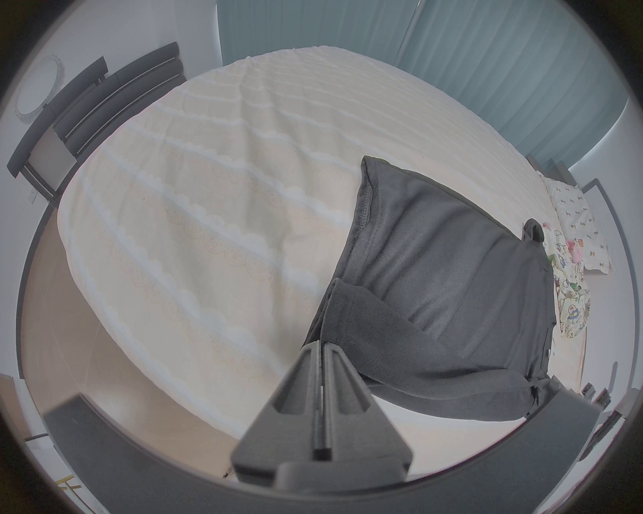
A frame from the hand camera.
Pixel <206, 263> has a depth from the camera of 14cm.
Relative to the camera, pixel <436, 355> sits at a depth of 14cm.
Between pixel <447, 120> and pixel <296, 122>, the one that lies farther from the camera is pixel <447, 120>.
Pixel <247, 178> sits 18cm from the camera.
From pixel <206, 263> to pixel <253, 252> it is 5cm.
